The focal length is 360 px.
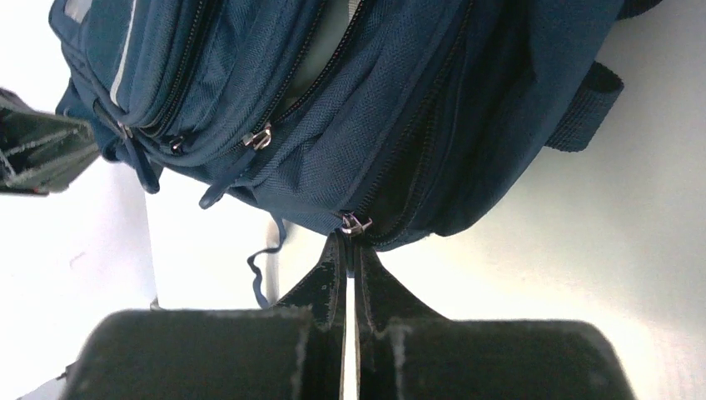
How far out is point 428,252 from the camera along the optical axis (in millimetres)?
198

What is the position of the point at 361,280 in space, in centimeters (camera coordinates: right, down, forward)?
(0.1, 2.1, 9.6)

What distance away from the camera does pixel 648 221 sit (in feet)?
0.406

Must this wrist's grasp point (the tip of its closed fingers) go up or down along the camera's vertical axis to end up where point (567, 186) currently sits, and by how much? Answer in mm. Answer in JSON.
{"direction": "up", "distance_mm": 22}

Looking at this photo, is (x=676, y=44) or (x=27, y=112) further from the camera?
(x=27, y=112)

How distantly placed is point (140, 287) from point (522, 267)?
0.808 m

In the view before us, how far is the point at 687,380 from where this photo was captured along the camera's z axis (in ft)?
0.390

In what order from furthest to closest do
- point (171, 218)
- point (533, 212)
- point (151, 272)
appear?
point (151, 272)
point (171, 218)
point (533, 212)

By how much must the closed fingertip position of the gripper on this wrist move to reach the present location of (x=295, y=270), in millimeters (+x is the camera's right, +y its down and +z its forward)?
(-50, 43, 157)

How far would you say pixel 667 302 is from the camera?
122mm

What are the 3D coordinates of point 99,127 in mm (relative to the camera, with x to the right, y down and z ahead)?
(-212, -60, 294)

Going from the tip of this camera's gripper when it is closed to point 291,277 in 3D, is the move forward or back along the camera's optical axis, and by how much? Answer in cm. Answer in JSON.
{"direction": "forward", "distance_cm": 16.1}

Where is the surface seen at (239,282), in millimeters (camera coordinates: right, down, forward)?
(-123, 86, 378)

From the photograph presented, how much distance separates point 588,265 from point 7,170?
39.6 centimetres

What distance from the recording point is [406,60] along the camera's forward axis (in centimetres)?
10.3

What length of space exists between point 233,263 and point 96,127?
0.584 feet

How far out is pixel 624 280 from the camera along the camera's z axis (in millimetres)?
131

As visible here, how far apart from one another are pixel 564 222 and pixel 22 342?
85.8cm

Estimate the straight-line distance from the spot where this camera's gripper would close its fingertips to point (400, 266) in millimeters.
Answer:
73

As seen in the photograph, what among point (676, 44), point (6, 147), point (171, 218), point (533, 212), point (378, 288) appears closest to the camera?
point (378, 288)

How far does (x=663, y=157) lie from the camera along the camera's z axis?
0.388ft

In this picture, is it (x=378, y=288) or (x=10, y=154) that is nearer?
(x=378, y=288)

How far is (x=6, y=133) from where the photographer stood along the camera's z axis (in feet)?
0.939

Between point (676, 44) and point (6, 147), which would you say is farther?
point (6, 147)

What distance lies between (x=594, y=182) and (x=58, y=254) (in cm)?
84.2

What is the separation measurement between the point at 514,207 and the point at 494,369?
0.143 m

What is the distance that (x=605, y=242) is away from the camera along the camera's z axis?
135 millimetres
